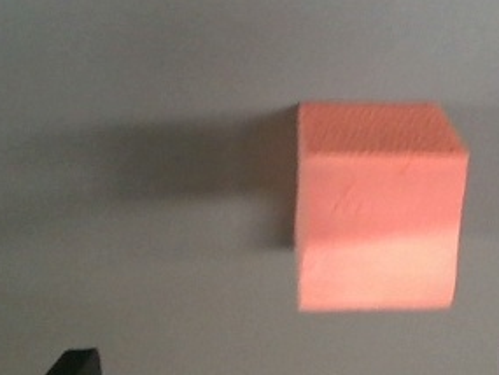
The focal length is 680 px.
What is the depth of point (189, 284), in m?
0.308
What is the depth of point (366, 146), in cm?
24.1
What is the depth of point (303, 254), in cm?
24.1
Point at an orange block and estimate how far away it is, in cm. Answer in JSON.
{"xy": [380, 165], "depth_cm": 23.4}
